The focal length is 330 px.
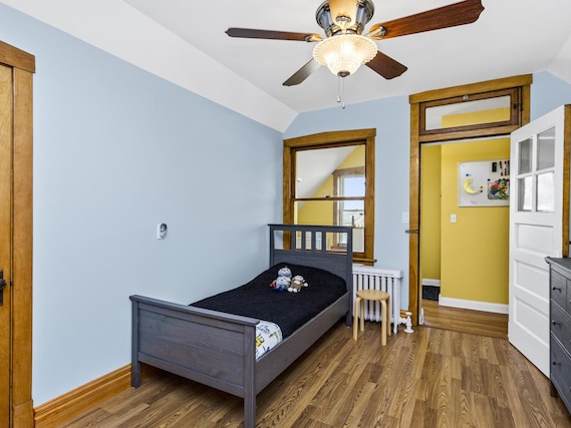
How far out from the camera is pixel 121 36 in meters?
2.01

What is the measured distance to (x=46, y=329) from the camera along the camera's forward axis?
1739 mm

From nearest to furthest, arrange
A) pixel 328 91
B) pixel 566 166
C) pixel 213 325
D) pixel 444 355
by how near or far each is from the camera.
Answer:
1. pixel 213 325
2. pixel 566 166
3. pixel 444 355
4. pixel 328 91

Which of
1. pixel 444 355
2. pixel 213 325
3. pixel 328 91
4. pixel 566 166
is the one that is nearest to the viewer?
pixel 213 325

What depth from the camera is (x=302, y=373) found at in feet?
7.91

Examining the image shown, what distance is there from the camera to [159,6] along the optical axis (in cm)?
195

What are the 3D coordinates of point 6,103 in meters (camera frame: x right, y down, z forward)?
(-1.39, -0.55, 1.59)

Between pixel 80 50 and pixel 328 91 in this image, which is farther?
pixel 328 91

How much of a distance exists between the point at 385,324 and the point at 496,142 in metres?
2.58

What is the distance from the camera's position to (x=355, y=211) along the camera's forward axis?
388 centimetres

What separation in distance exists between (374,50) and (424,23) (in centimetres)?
24

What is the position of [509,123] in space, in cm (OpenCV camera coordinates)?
(205, -83, 305)

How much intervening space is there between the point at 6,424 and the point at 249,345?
1.27 m

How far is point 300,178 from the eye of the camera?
13.9 ft

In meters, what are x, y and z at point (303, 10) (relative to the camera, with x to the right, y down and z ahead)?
(0.11, -1.24, 1.98)

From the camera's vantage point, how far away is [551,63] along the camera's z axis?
2.72 metres

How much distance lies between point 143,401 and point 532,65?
3.87 metres

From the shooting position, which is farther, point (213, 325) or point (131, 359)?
point (131, 359)

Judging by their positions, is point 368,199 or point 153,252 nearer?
point 153,252

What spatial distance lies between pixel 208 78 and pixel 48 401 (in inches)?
96.4

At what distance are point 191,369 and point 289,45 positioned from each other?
2.33 m

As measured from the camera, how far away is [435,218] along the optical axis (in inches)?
197

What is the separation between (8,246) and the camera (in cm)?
162
